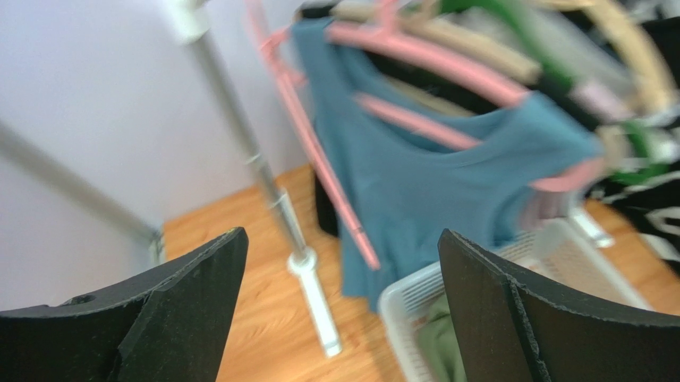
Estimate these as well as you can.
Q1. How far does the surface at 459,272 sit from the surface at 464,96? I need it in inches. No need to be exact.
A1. 12

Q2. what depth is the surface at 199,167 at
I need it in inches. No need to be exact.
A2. 29

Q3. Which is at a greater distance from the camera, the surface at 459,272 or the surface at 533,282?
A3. surface at 459,272

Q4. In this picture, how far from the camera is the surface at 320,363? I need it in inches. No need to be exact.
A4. 24

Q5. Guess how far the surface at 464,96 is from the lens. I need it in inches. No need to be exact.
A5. 15

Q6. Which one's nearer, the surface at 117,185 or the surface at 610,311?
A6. surface at 610,311

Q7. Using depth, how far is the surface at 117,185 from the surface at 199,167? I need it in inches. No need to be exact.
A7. 6

